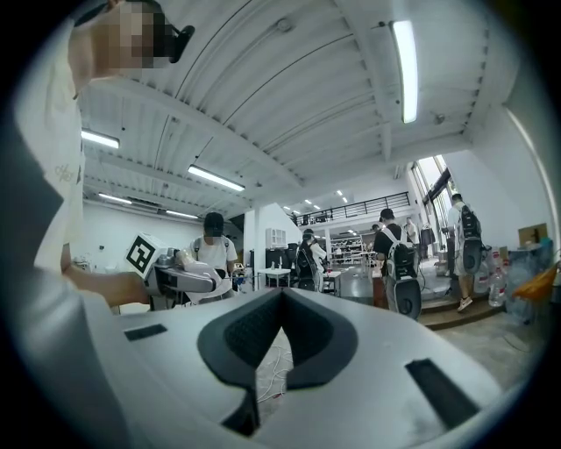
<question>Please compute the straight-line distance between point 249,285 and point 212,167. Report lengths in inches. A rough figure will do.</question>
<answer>126 inches</answer>
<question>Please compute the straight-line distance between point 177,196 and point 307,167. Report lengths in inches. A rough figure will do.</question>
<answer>157 inches</answer>
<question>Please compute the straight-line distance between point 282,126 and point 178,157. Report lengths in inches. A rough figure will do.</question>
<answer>80 inches</answer>
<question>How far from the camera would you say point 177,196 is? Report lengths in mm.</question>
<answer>3588 millimetres</answer>
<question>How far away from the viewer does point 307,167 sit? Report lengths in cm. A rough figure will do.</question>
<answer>275 centimetres</answer>
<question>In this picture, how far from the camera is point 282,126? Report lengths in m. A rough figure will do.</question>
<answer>1.72 metres</answer>
